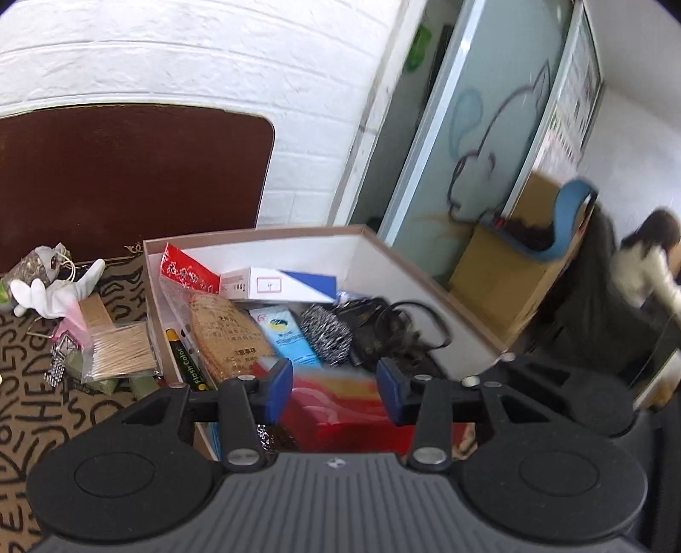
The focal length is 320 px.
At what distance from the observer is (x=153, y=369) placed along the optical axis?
10.45 inches

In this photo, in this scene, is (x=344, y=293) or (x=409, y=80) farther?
(x=409, y=80)

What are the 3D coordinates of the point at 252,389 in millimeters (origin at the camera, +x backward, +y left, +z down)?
(-102, 28, 34)

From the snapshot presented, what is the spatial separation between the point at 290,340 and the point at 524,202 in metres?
1.235

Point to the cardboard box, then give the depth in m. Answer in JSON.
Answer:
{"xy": [423, 279], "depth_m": 0.382}

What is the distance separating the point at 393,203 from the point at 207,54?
0.545 m

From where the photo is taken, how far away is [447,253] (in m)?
1.093

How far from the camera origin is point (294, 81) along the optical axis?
0.438m

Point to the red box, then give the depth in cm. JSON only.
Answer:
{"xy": [341, 408], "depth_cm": 14.1}

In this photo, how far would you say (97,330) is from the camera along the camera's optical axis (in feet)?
0.837

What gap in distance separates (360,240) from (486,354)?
0.775ft

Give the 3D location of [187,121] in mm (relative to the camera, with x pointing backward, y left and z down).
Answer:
(-344, 196, -220)

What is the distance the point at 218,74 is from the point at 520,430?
19.83 inches

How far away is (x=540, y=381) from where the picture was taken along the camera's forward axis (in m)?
0.123

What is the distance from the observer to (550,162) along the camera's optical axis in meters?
1.187

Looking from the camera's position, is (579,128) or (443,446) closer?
(443,446)

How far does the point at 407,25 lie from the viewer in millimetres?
447

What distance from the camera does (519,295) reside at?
93.7cm

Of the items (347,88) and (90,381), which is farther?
(347,88)
